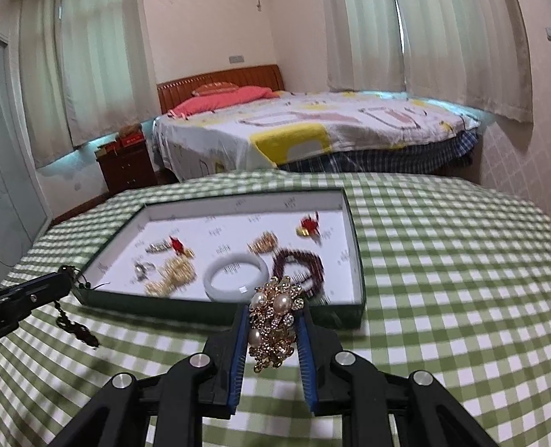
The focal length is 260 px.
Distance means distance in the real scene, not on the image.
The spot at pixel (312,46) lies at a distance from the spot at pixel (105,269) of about 259 centimetres.
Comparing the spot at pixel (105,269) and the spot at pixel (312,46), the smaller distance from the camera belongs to the spot at pixel (105,269).
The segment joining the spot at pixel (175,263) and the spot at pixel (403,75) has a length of 189 centimetres.
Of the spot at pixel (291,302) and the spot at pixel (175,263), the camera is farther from the spot at pixel (175,263).
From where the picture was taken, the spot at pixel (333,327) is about 19 centimetres away.
